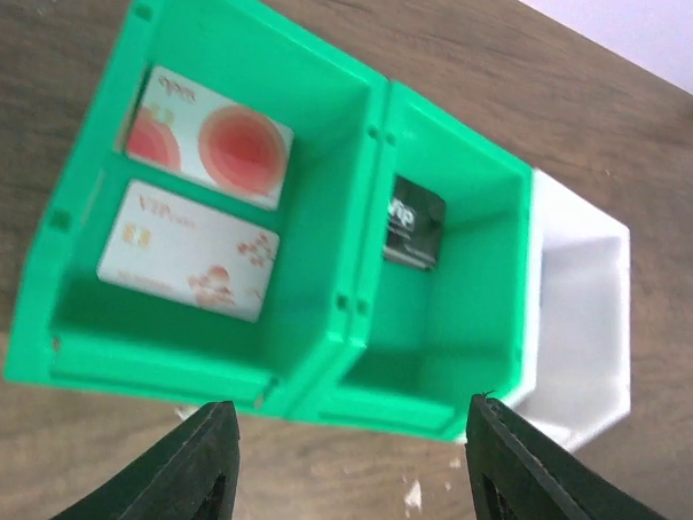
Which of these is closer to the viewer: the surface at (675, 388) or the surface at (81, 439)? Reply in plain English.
The surface at (81, 439), I think.
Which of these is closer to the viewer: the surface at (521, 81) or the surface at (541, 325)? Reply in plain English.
The surface at (541, 325), I think.
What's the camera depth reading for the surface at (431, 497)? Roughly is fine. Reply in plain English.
Estimated at 31 cm.
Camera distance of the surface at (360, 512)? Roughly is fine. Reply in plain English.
Close to 28 cm.
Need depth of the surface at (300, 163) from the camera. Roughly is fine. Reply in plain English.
That's 28 cm.
